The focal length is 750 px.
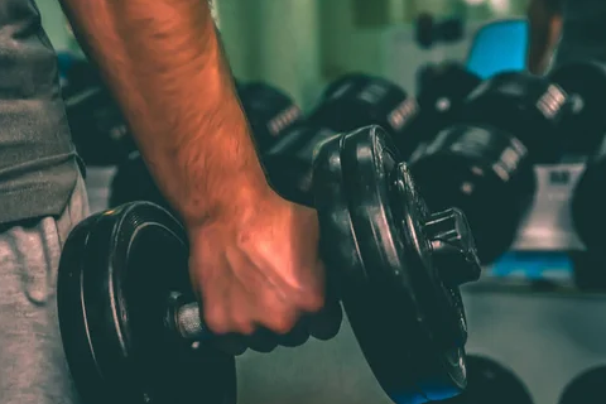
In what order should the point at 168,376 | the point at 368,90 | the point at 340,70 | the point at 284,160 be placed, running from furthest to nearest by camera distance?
the point at 340,70 → the point at 368,90 → the point at 284,160 → the point at 168,376

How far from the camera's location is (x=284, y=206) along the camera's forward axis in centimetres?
53

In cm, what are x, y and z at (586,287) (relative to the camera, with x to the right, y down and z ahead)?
(49, 15, 128)

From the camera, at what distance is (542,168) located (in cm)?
125

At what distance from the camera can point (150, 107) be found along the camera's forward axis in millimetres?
518

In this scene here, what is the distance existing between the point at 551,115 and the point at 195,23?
0.96m

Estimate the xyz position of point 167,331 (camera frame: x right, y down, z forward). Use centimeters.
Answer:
(-11, 11, 61)

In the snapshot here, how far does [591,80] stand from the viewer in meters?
1.56

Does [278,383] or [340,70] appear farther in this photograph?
[340,70]

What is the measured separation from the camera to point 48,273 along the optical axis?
1.80 feet

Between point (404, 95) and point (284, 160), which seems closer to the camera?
point (284, 160)

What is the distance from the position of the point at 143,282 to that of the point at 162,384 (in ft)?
0.28

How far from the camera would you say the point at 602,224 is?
1.15 metres

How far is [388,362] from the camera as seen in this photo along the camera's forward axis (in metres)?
0.53

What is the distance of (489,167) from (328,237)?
702 mm

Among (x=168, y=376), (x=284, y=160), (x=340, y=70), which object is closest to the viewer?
(x=168, y=376)

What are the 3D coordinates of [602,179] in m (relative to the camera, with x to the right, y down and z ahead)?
(0.46, -0.03, 1.14)

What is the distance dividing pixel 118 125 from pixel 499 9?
341 cm

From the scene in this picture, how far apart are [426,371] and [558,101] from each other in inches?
38.0

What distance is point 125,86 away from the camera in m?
0.52

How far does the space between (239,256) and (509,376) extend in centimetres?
94

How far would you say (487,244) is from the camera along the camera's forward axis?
47.9 inches
